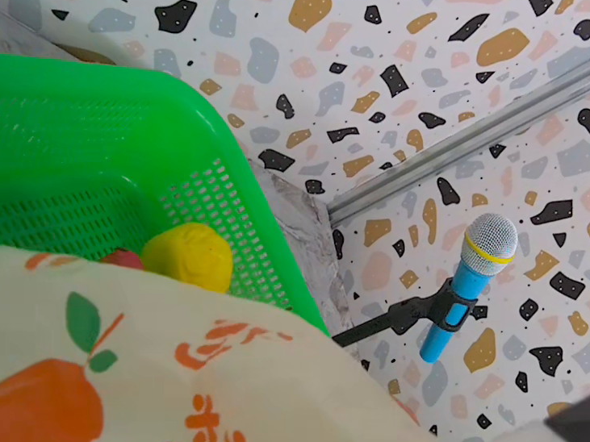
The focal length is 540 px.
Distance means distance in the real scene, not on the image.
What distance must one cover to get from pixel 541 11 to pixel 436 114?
0.182 metres

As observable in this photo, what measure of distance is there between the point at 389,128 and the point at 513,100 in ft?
0.599

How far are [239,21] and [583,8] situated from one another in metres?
0.401

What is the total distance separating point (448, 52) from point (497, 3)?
0.248 feet

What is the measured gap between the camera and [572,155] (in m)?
0.726

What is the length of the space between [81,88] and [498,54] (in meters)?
0.491

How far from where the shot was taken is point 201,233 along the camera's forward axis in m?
0.478

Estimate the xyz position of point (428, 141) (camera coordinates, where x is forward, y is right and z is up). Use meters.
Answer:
(0.806, 0.204, 0.107)

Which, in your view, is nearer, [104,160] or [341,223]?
[104,160]

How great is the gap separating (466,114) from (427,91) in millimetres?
90

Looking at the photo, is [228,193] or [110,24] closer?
[228,193]

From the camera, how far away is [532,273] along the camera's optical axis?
0.721 metres

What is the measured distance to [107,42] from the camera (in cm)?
57.5

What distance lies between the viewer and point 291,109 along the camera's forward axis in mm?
698

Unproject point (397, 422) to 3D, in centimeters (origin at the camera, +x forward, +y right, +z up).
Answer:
(12.0, 2.4, -4.4)

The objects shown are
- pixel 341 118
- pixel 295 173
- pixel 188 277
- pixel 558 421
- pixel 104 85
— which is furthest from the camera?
pixel 295 173

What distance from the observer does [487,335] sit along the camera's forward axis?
732 millimetres

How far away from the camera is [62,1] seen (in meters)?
0.535

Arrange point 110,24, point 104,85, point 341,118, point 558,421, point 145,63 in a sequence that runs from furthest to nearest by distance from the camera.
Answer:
point 341,118 → point 145,63 → point 110,24 → point 104,85 → point 558,421

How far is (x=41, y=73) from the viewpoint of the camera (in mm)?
371

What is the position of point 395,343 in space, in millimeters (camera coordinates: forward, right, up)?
(805, 156, -178)

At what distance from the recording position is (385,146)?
2.623ft
